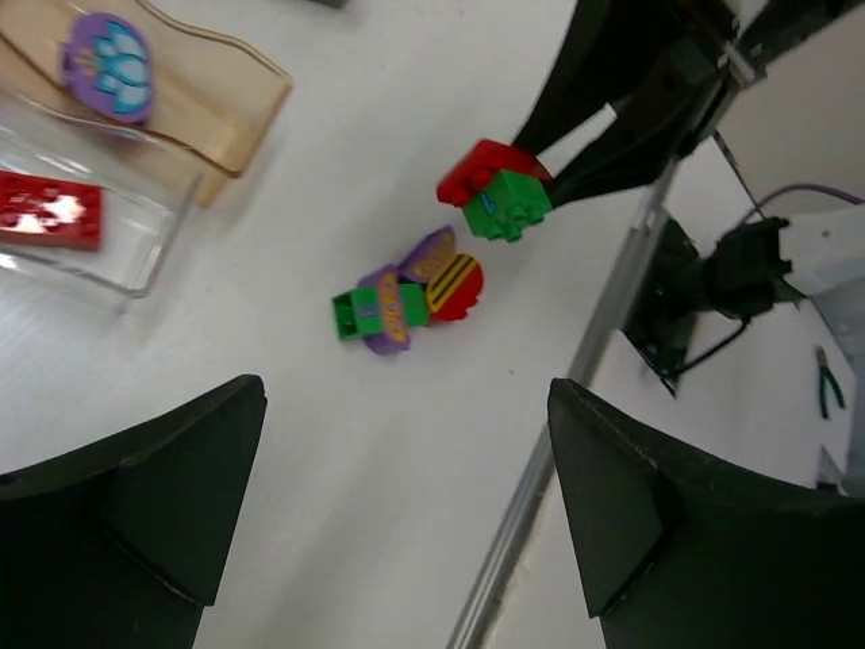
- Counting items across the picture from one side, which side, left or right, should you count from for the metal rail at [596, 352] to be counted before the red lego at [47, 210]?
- Right
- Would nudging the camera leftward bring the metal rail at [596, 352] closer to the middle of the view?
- No
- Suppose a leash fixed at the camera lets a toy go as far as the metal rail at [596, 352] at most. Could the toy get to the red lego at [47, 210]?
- Yes
